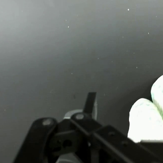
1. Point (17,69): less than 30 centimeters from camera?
no
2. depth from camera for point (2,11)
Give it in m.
0.39 meters
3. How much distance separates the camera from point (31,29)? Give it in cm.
39 centimeters
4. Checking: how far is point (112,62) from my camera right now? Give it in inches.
15 inches
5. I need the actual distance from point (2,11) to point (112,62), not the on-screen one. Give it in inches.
9 inches
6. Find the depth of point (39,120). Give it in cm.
11 centimeters
